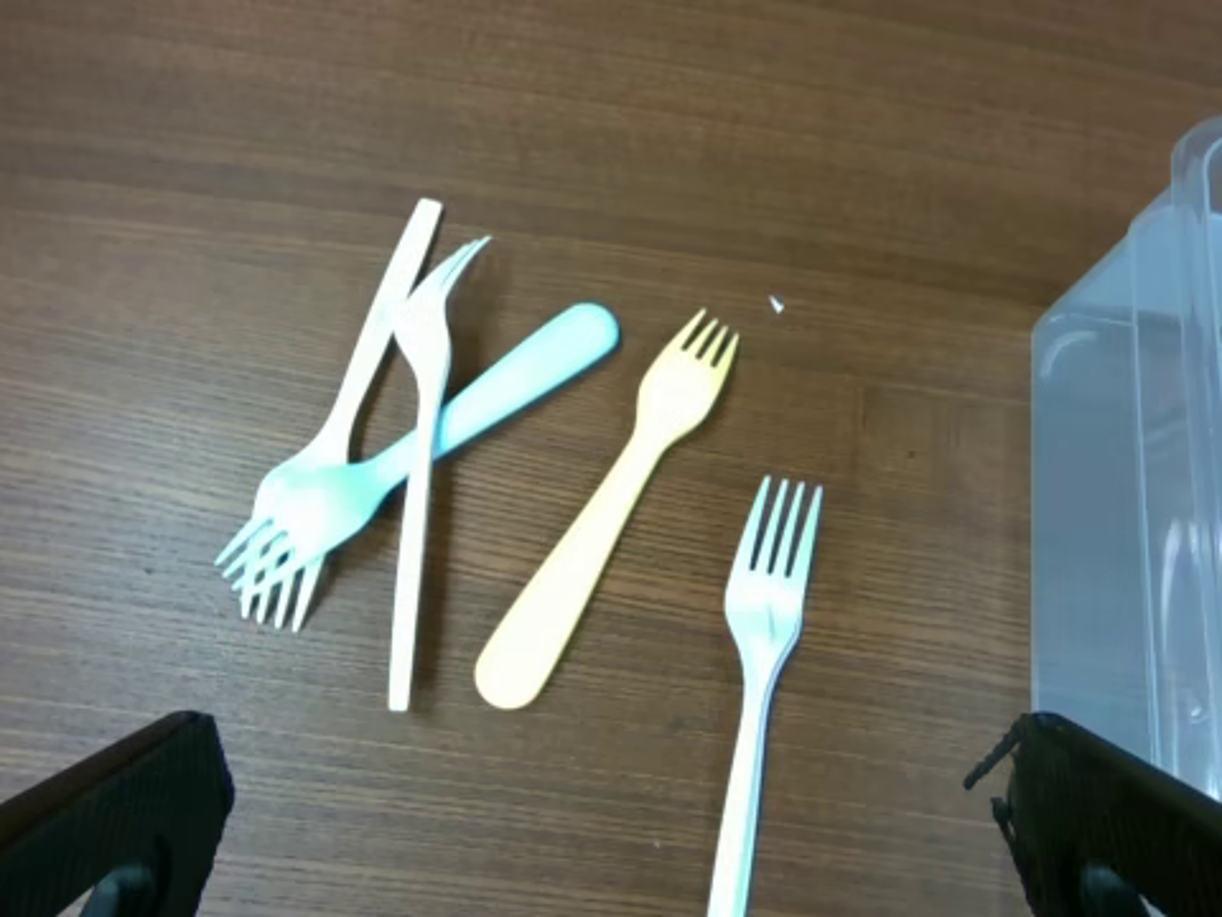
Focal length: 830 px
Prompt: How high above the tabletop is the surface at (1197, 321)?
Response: ~3.7 inches.

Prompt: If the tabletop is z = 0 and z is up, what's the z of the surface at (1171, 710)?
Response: ~2.7 inches.

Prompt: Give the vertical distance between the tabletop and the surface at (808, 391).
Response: ~0.0 inches.

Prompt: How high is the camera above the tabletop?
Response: ~10.9 inches.

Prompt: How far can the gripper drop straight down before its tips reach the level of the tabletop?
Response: ~6.9 inches.

